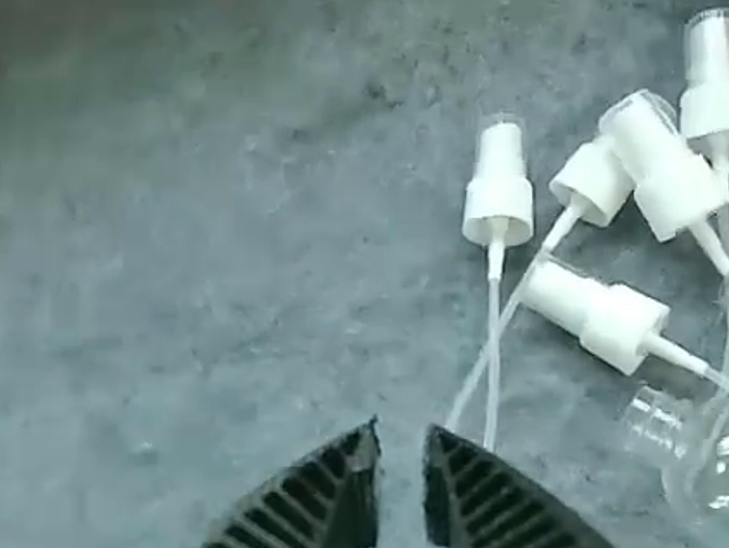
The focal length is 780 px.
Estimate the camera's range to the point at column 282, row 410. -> Approximately 26.3 centimetres.
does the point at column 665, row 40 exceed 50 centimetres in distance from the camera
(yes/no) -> no
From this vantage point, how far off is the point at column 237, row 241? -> It's 29.2 centimetres away.
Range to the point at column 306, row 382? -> About 26.3 centimetres.
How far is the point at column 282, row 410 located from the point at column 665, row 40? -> I get 17.5 centimetres.
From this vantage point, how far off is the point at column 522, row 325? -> Somewhere near 24.2 centimetres.
